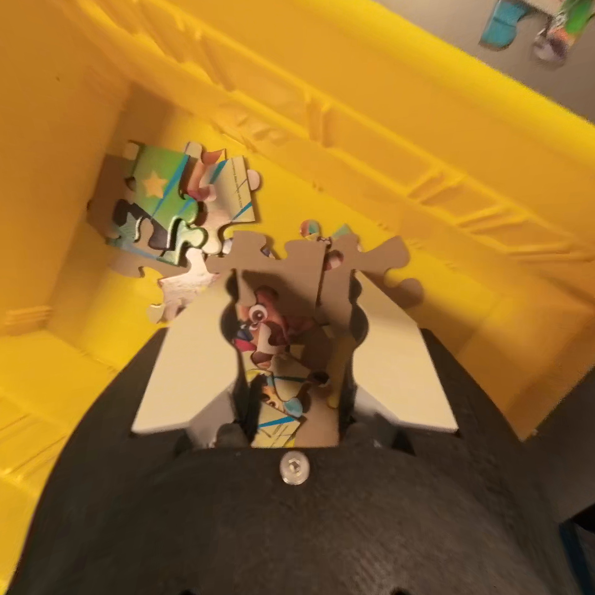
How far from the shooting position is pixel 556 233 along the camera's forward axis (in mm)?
74

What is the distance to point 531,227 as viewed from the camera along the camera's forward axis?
7.7 cm

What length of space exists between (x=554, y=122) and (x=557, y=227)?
0.035 metres

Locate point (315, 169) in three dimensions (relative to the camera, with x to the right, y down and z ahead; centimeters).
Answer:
(0.9, -6.4, 12.5)

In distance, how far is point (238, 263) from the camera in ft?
0.525

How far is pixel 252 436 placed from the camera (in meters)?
0.175

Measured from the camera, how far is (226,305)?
10.3 cm

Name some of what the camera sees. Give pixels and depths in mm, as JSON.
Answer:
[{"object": "yellow bin", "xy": [354, 106], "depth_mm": 72}]

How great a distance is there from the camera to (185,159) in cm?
15.2

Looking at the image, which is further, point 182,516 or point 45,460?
point 45,460

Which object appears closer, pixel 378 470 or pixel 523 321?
pixel 378 470

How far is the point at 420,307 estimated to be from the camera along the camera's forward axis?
157 millimetres

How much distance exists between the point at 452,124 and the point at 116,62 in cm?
17.9

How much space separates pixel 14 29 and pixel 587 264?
0.235 meters

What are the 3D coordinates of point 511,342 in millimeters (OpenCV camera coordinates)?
(112, 24, 131)

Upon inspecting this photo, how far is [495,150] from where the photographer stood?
0.060m

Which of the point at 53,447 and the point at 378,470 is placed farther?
the point at 53,447

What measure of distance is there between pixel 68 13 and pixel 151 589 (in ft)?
0.673
